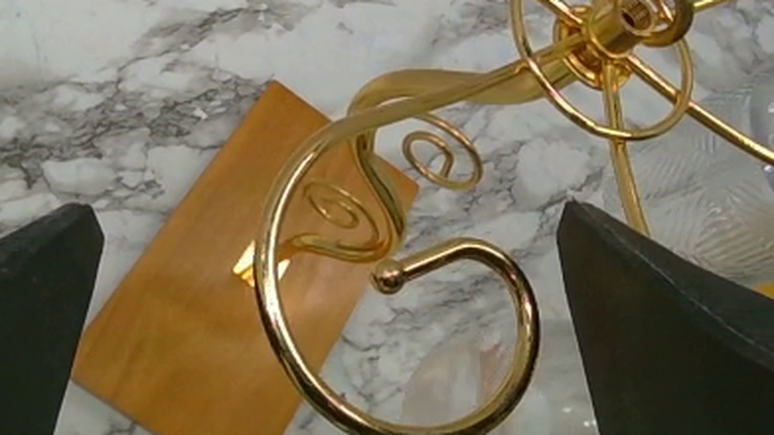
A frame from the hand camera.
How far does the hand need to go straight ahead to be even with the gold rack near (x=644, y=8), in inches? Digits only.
2.3
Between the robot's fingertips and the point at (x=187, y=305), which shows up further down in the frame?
the point at (x=187, y=305)
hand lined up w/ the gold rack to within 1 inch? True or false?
false
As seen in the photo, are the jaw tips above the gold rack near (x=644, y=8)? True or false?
false
